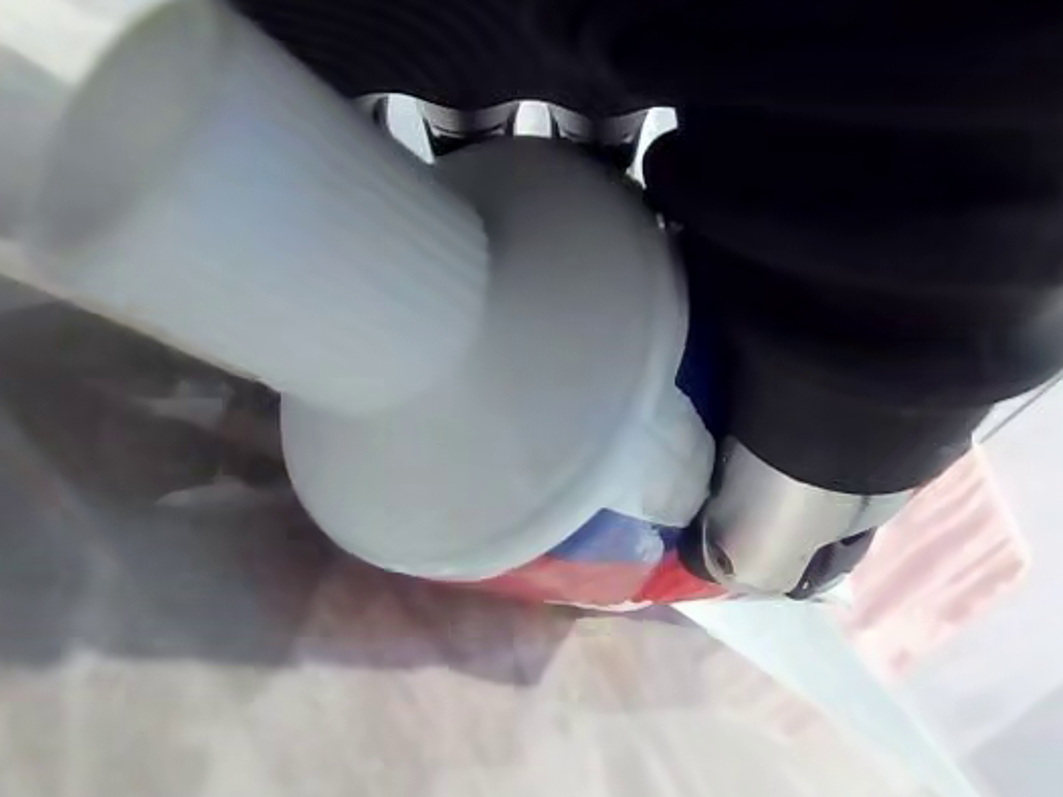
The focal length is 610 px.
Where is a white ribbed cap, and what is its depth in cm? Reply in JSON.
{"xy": [223, 209], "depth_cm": 3.0}
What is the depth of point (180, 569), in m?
0.072
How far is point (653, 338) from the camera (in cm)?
4.4
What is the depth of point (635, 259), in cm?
5.1
